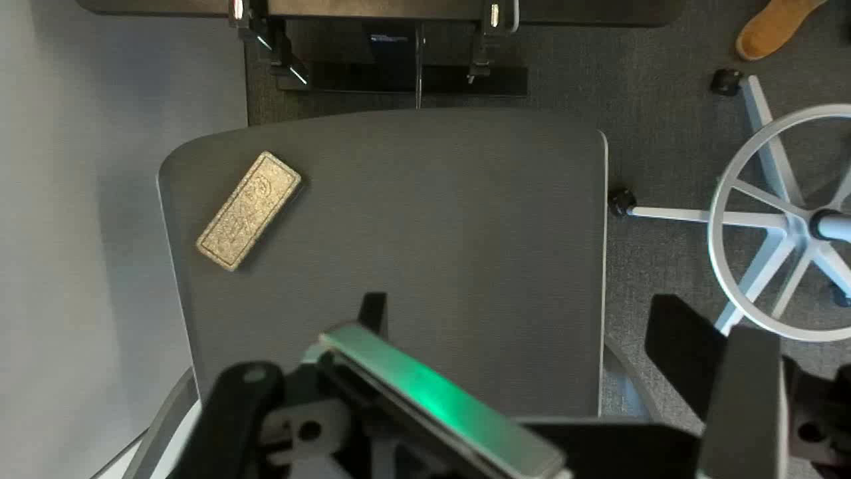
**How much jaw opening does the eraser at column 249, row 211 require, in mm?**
49 mm

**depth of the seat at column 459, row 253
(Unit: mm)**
530 mm

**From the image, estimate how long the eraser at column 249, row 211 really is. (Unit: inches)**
5.1 in

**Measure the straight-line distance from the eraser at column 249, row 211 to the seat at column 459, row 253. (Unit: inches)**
8.9 in

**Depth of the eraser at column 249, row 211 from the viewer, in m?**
0.509 m

